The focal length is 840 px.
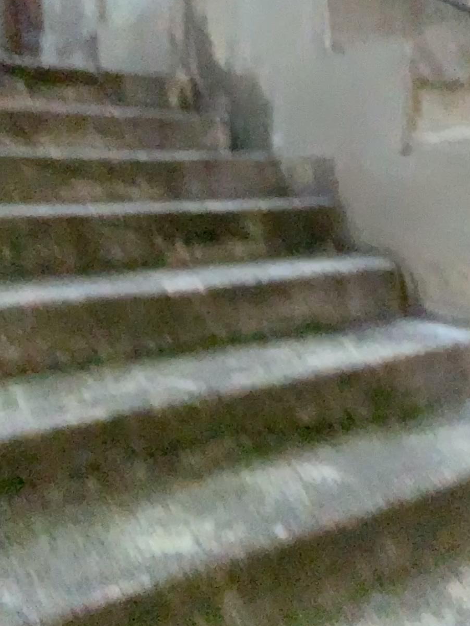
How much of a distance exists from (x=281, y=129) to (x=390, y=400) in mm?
1207

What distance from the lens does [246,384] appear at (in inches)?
68.2

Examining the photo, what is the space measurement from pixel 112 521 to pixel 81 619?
199mm

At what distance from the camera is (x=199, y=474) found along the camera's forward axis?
1.64 metres

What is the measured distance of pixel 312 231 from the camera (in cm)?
266

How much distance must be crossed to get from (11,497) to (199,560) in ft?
1.05

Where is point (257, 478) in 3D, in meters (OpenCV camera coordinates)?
(0.04, 0.31, 1.61)

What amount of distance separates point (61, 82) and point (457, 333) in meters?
1.71

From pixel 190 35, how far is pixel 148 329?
174cm

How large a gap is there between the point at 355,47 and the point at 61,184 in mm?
966

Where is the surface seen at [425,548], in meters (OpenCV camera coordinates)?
(0.36, 0.44, 1.61)

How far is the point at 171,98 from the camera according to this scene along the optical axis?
3.11m

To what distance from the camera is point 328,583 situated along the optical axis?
1459 millimetres

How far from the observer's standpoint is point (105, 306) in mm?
1911

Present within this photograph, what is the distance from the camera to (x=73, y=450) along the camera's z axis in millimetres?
1556

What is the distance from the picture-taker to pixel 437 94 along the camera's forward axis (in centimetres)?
222

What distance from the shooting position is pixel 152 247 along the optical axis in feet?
7.53

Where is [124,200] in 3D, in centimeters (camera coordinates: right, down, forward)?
(-32, -33, 243)
